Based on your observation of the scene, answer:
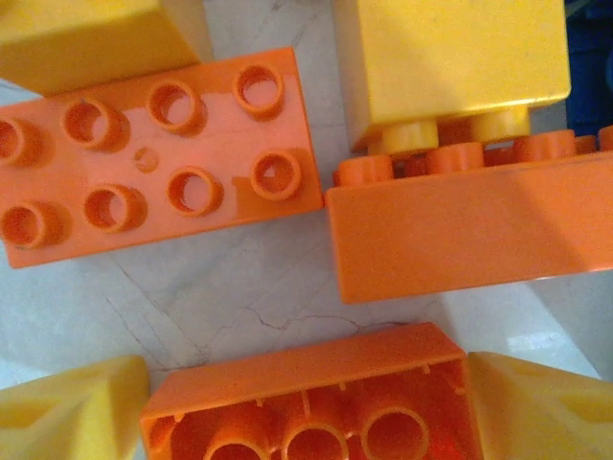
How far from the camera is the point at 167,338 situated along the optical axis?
0.306ft

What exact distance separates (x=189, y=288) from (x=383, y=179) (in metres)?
0.055

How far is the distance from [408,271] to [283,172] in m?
0.029

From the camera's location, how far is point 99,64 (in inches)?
2.47

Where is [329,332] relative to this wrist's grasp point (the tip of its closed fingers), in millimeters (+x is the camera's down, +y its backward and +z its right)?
(-10, 0, 6)

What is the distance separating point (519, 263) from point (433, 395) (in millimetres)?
35

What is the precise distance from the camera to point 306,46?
0.088 m

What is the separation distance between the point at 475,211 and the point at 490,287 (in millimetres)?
40

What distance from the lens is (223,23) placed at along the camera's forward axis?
0.088m

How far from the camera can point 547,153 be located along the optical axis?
62 millimetres

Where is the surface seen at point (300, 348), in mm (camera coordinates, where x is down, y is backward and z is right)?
(28, -91, 0)

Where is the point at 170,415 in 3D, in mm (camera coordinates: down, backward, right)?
(36, -73, -26)

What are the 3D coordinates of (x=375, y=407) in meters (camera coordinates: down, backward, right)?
(0.034, -0.072, 0.014)

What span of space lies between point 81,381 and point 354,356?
0.056 m

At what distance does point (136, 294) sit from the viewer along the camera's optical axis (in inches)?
3.65

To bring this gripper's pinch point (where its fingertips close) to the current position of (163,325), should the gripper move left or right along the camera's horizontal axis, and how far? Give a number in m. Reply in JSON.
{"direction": "left", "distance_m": 0.035}

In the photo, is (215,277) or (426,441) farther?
(215,277)

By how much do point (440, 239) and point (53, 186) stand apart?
0.231 ft

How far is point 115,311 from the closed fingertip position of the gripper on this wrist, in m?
0.049

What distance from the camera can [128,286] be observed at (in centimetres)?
9.3

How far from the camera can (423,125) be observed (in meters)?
0.061

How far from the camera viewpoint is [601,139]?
6.6cm

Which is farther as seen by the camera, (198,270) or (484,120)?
(198,270)

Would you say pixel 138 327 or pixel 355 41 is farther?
pixel 138 327
